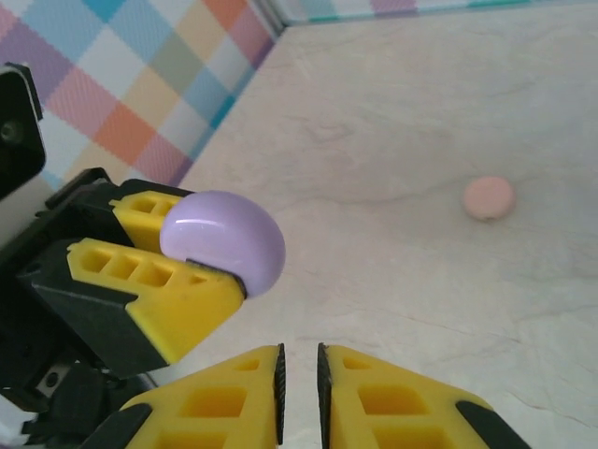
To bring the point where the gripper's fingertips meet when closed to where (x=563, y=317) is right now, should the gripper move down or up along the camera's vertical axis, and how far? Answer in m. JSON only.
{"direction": "down", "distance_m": 0.046}

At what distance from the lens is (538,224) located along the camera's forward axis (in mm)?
365

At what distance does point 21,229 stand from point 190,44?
2.257 ft

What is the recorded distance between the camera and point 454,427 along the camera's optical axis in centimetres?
5.5

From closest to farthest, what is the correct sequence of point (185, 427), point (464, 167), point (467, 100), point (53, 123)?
point (185, 427) → point (464, 167) → point (467, 100) → point (53, 123)

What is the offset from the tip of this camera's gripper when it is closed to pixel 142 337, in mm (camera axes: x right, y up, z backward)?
(-56, -5, -37)

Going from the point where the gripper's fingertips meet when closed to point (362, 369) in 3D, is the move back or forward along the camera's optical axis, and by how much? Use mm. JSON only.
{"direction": "back", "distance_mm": 19}

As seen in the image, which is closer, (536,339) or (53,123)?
(536,339)

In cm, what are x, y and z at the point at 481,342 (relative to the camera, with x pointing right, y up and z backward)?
(17.6, -11.0, -34.4)

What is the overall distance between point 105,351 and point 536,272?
36.7cm

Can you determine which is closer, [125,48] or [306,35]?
[125,48]

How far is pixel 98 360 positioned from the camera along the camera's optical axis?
0.160 m

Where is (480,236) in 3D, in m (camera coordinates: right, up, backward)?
(0.198, -0.011, -0.389)

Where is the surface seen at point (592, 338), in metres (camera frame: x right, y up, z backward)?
(0.249, -0.094, -0.304)

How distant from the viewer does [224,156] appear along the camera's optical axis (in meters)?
0.699

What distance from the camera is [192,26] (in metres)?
0.723

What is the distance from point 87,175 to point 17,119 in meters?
0.061

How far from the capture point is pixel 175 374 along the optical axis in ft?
1.695

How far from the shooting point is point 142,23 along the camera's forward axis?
65.8 centimetres

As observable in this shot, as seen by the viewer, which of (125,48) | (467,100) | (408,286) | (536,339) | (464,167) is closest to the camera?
(536,339)

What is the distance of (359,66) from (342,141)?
0.517 feet

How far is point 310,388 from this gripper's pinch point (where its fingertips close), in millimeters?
347

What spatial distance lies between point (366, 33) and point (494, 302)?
518 mm

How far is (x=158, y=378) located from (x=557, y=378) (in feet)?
1.588

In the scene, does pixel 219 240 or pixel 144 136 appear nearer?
pixel 219 240

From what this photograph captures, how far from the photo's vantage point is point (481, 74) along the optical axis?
483 mm

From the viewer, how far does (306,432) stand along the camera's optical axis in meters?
0.387
